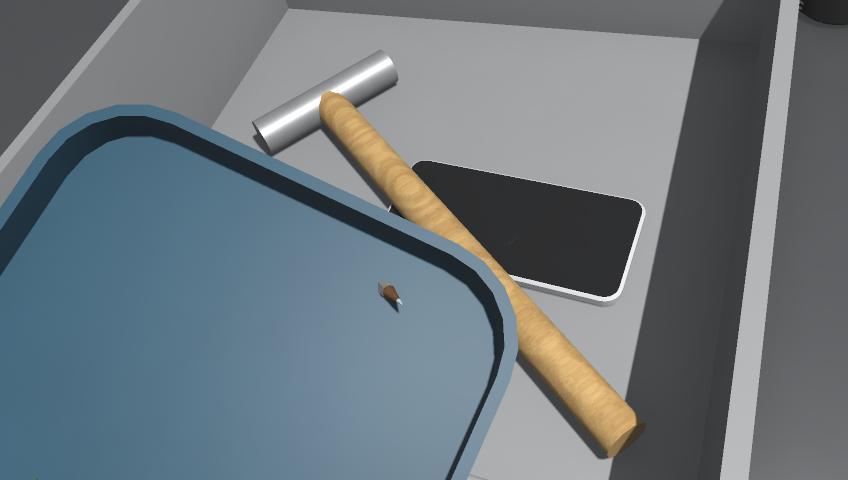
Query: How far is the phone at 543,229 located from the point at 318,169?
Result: ~0.172m
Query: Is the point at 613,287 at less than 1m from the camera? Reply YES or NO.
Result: YES
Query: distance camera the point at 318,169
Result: ~0.538m
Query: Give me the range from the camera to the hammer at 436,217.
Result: ~0.461m
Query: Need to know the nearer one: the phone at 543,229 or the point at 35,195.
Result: the point at 35,195
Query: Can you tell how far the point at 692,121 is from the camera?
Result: ~0.503m
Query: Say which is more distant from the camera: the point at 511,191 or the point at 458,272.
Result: the point at 511,191
